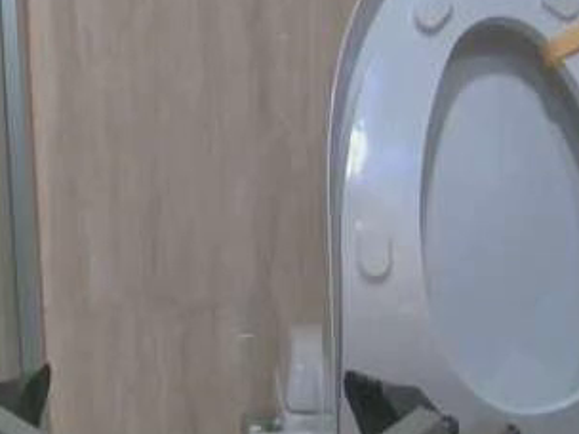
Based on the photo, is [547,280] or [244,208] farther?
[244,208]

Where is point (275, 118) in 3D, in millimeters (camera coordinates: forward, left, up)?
(962, 28, 114)

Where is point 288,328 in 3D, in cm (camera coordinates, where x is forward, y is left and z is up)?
(97.6, 0.9, -13.0)

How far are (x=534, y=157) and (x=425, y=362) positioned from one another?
227 millimetres

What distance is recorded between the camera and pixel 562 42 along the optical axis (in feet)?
2.288

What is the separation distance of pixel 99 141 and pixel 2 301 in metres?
0.233

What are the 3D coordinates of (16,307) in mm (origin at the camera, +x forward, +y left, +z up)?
(863, 408, -102)

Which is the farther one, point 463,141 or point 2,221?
point 2,221

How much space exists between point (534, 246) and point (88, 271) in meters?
0.609

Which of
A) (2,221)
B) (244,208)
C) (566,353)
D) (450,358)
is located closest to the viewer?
(450,358)

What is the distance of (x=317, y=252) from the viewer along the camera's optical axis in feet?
3.214

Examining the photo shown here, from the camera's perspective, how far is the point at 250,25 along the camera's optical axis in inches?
37.38

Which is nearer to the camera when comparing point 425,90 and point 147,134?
point 425,90

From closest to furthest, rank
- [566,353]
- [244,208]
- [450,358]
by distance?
[450,358] < [566,353] < [244,208]

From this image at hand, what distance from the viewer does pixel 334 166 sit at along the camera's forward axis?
25.69 inches

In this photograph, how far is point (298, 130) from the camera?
96.9cm

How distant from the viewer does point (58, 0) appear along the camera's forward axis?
2.967 ft

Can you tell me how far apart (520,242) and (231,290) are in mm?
419

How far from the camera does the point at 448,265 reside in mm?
712

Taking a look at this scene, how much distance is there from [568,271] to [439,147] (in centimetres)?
16.6

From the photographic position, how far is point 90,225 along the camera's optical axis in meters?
0.925

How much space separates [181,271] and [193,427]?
0.183 m

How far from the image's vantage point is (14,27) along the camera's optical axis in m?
0.862
